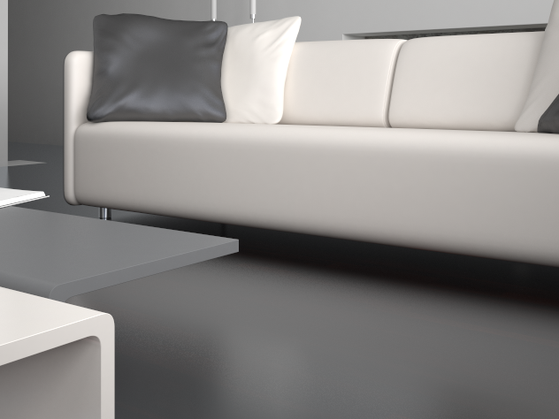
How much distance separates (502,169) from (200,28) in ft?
5.09

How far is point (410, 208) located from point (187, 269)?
65cm

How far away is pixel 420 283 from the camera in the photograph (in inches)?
82.7

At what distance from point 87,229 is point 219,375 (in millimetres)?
477

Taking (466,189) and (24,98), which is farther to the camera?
(24,98)

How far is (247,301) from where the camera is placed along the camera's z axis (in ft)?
6.27

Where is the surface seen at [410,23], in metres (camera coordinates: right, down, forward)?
(0.82, -1.15, 4.75)

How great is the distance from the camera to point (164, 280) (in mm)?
2109

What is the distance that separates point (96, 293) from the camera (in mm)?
1973

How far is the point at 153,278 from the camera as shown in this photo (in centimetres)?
213

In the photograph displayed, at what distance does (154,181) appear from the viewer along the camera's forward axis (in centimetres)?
276

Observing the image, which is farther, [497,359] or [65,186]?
[65,186]

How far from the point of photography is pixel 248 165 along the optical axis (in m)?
2.51

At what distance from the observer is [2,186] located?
4.07 metres

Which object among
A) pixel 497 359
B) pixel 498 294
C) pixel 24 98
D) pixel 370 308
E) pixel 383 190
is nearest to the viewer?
pixel 497 359

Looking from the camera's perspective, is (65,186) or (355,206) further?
(65,186)

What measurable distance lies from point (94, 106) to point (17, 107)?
15.7 ft

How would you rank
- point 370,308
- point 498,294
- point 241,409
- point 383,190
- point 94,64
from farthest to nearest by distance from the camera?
point 94,64, point 383,190, point 498,294, point 370,308, point 241,409

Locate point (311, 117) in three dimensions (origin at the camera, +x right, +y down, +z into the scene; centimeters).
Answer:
(13, -36, 301)

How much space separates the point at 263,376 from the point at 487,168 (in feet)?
3.09

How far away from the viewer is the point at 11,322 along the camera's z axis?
2.16 ft

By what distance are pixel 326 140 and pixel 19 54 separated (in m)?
5.68

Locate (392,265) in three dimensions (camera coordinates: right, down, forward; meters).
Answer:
(0.32, 0.16, 2.30)
